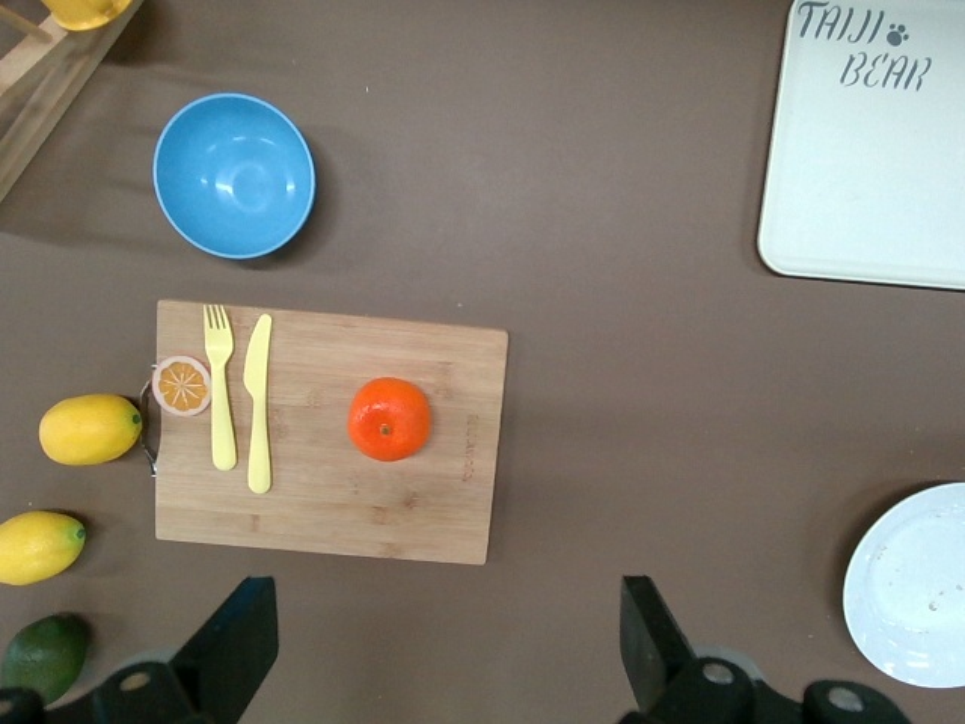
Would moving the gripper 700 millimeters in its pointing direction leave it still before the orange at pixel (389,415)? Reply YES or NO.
NO

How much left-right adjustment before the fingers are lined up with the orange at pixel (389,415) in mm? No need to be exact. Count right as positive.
-75

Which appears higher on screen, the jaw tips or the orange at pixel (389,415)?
the orange at pixel (389,415)

